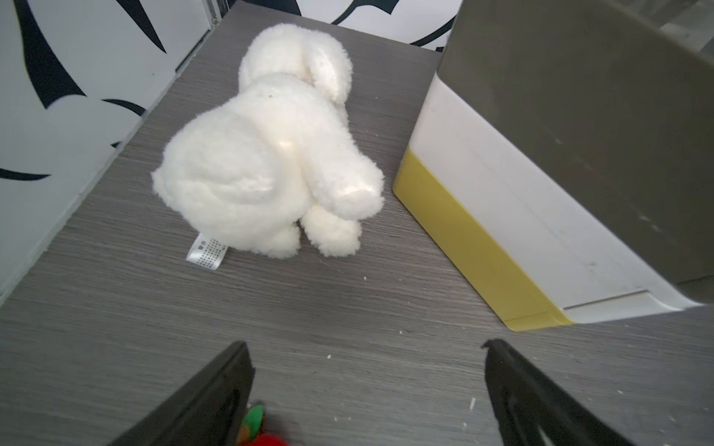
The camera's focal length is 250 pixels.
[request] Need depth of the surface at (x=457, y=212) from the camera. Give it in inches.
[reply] 9.3
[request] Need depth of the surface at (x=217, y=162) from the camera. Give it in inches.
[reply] 6.1
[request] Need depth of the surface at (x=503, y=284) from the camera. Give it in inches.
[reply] 9.0
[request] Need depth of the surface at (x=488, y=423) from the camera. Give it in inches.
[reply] 8.3
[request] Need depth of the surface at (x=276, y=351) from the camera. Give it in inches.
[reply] 8.4
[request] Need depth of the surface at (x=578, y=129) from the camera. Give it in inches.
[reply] 5.2
